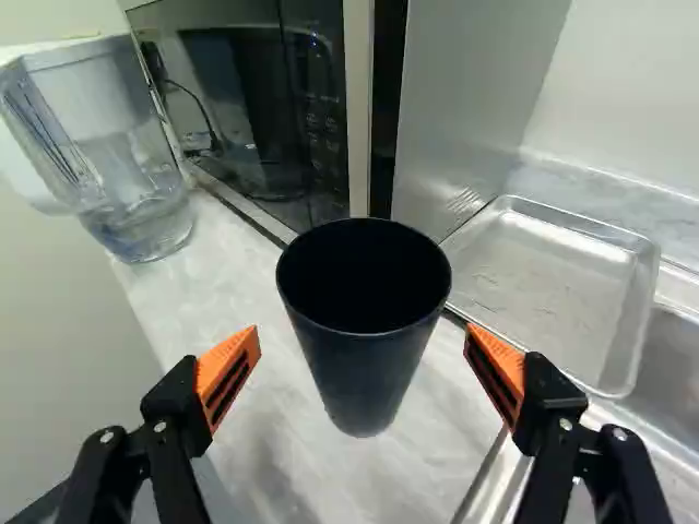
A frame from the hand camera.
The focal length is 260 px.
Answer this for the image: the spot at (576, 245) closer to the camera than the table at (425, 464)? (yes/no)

No.

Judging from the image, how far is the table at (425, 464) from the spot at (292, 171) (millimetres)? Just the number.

287

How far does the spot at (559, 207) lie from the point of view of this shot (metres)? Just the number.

0.447

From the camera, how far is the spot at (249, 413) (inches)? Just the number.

9.0

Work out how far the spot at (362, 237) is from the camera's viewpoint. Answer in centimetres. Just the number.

16.6

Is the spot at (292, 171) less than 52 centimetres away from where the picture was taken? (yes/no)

Yes.

